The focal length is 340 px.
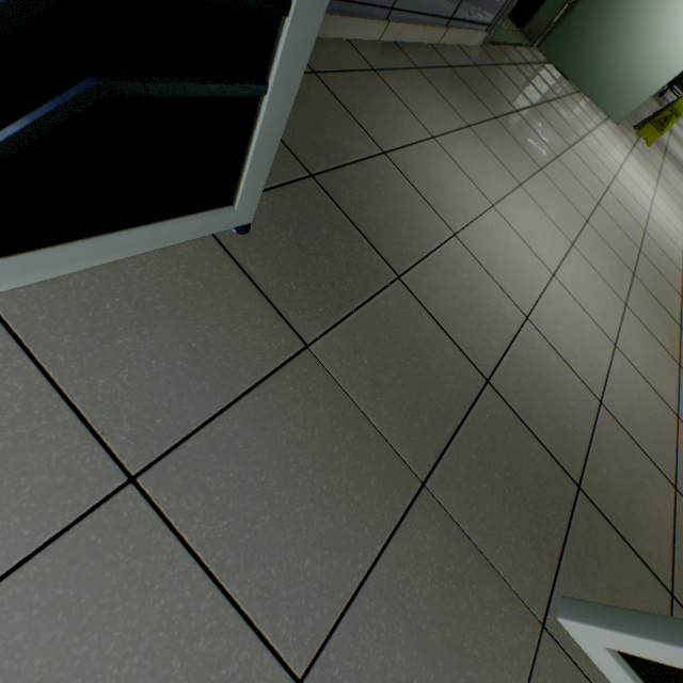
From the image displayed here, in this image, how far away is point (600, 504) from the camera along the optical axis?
4.10 ft

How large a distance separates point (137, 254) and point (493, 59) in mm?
3817

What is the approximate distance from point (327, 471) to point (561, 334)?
1393 mm

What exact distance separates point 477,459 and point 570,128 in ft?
12.6

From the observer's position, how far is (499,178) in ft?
6.78

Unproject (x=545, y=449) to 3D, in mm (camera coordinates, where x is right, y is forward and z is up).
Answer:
(741, 1238, -393)

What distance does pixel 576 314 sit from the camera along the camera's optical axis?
70.5 inches

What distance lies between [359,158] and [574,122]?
3498 millimetres

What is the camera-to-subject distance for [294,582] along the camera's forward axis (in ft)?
2.33

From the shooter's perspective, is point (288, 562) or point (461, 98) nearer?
point (288, 562)

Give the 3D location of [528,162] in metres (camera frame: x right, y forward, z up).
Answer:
(1.33, 2.42, 1.26)

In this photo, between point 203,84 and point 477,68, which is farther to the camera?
point 477,68

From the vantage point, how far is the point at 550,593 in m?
0.99

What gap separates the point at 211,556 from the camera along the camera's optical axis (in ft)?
2.18

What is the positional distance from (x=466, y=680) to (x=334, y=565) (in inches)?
16.4

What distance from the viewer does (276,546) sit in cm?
72

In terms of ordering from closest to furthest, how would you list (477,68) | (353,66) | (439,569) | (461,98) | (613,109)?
1. (439,569)
2. (353,66)
3. (461,98)
4. (477,68)
5. (613,109)

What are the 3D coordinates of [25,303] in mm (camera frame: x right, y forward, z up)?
(-647, 698, 77)

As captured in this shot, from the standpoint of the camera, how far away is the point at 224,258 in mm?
957

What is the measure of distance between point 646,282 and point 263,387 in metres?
2.98

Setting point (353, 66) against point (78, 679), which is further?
point (353, 66)

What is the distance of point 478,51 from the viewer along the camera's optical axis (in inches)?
119

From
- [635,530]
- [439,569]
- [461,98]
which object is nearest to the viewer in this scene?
[439,569]
